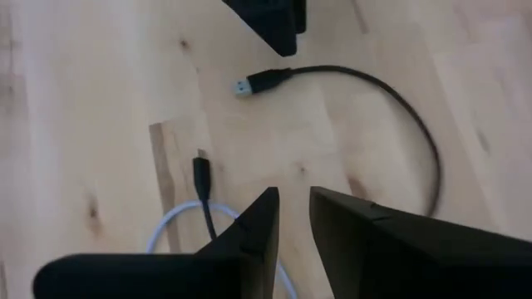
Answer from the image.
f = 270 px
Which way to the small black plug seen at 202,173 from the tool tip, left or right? left
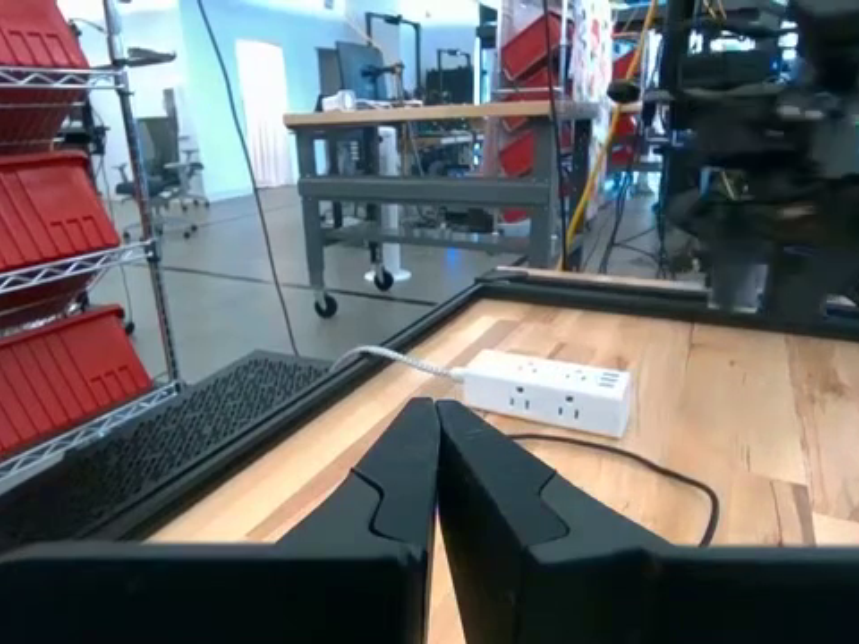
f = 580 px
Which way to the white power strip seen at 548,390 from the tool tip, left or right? right
